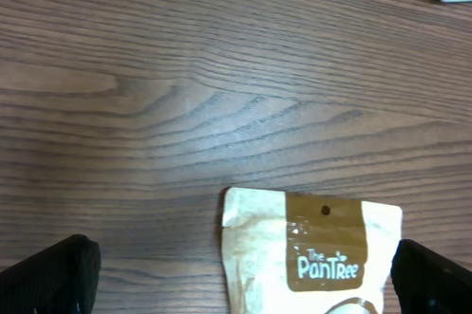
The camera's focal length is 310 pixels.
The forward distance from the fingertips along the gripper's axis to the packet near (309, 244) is 4 inches.
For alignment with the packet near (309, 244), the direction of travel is right.
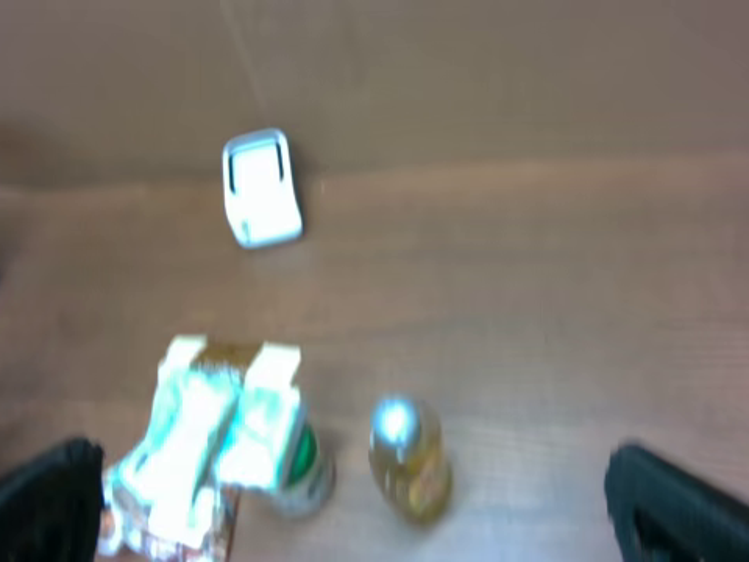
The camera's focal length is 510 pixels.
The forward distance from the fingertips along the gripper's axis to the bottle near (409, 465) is 7 inches.
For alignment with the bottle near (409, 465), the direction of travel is right.
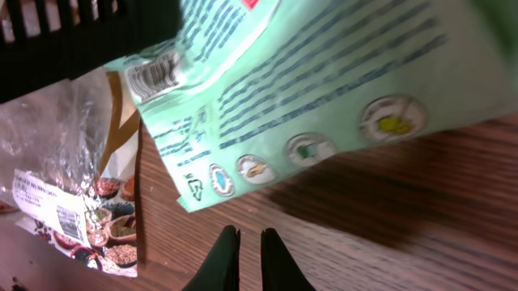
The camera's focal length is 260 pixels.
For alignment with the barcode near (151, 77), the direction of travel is left.
